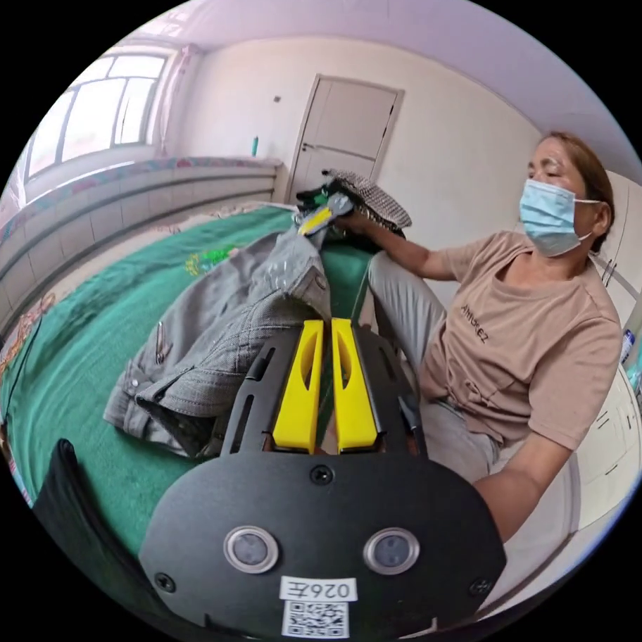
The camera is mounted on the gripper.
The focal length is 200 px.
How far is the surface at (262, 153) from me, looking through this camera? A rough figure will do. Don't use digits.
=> two hundred eighty-four centimetres
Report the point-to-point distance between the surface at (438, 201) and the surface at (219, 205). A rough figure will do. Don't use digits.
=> three hundred twenty-eight centimetres
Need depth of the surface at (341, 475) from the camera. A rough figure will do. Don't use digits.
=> five centimetres
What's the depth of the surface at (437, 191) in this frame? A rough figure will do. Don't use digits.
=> two hundred forty-seven centimetres
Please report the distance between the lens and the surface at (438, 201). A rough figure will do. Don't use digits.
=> two hundred fifty-six centimetres
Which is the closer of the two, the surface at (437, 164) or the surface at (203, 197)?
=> the surface at (203, 197)
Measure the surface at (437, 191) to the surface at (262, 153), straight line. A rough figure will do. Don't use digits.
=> three hundred seventeen centimetres
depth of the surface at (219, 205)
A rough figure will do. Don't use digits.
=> two hundred twelve centimetres
